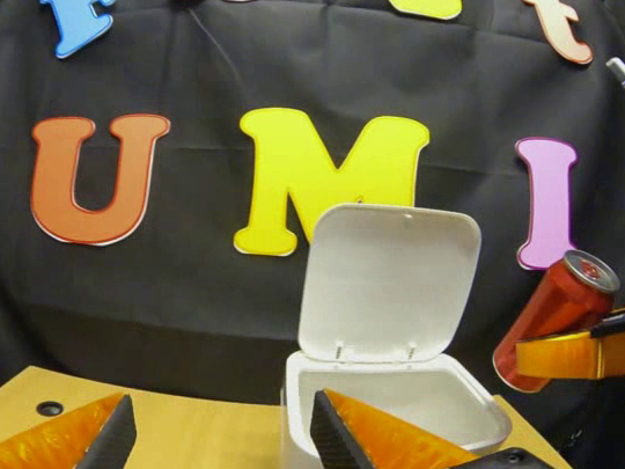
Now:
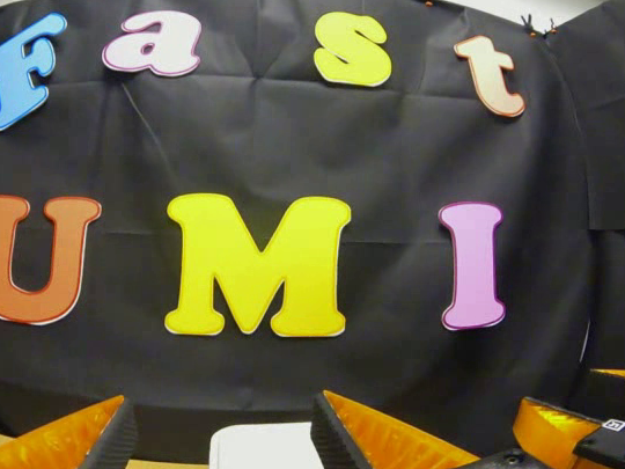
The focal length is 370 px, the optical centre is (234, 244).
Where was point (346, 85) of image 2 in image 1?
[418, 16]
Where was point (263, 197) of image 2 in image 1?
[340, 114]
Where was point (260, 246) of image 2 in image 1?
[337, 162]
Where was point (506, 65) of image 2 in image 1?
[571, 16]
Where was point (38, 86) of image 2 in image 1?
[102, 15]
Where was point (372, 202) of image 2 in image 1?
[449, 127]
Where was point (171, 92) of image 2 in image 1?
[241, 16]
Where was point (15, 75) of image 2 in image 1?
[77, 8]
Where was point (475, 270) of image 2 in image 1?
[551, 207]
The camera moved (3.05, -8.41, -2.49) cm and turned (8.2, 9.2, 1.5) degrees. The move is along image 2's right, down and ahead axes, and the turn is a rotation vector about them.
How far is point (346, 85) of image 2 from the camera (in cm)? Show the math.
In image 1: (418, 16)
Lens distortion: too large to triangulate
Depth by eye ≈ 82.9 cm
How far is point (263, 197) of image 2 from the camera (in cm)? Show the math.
In image 1: (340, 114)
Lens distortion: too large to triangulate
Depth by eye ≈ 79.0 cm
